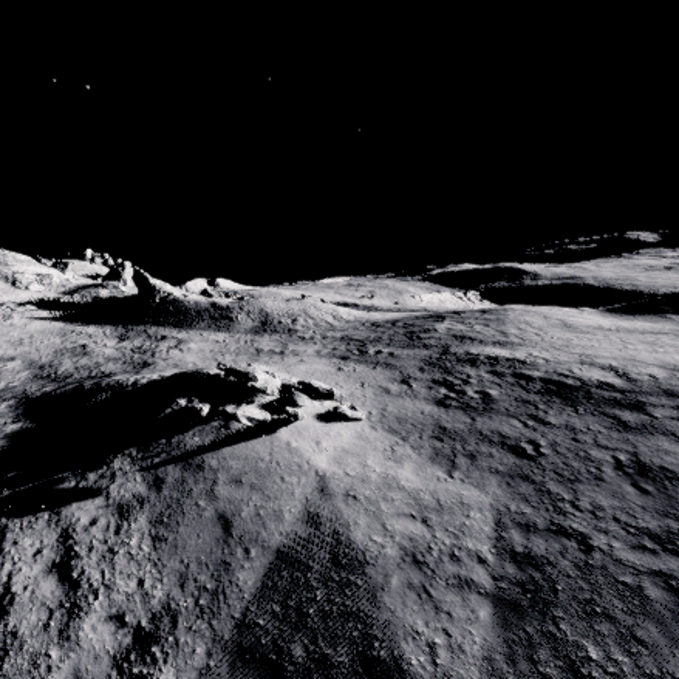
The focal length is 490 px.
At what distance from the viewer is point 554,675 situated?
6.96 metres

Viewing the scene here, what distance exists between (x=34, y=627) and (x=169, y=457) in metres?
5.47

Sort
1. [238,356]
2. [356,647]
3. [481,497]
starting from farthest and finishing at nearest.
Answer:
1. [238,356]
2. [481,497]
3. [356,647]

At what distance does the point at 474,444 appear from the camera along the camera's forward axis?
1379cm

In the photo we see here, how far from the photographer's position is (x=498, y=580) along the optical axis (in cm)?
879

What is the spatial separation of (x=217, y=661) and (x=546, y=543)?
6214 millimetres

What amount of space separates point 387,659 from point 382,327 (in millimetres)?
29988

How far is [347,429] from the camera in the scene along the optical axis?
14.9 m

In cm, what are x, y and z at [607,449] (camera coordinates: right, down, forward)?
(660, 277, 1295)

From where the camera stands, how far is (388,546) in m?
9.58

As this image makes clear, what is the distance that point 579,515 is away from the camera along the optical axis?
1033 cm

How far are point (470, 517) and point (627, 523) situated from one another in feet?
9.27

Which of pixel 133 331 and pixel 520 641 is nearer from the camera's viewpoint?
pixel 520 641

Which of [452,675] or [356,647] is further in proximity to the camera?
[356,647]

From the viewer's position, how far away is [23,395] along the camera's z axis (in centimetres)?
2139

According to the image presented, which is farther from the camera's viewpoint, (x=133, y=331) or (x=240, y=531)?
(x=133, y=331)

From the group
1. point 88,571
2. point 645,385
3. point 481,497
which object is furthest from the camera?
point 645,385

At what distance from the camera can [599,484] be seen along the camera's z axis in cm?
1138

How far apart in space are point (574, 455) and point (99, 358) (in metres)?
29.1

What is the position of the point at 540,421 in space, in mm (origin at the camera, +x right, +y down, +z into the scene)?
(5792, 2433, 14997)

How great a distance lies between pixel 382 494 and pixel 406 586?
278 centimetres

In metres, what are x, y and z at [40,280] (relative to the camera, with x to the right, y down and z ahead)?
(-36.17, -6.98, 56.91)

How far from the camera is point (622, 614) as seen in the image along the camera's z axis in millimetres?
7787
